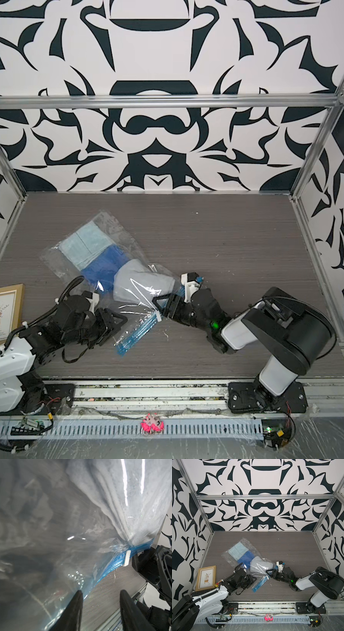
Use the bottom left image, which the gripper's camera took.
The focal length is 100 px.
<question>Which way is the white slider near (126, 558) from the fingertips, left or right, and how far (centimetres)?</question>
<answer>5.2 centimetres to the right.</answer>
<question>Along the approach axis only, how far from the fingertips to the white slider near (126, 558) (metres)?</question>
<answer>0.087 metres.</answer>
